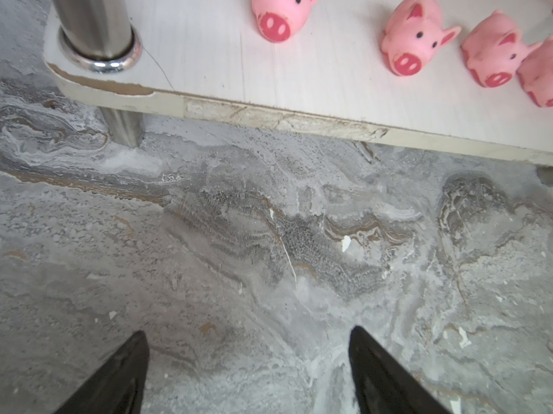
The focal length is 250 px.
sideways and up-down TCP shift to the pink pig at pixel (416, 36):
Right: 9.5 cm / up: 10.2 cm.
the pink pig at pixel (416, 36) forward separation from the fingertips along the approach axis:
10.2 cm.
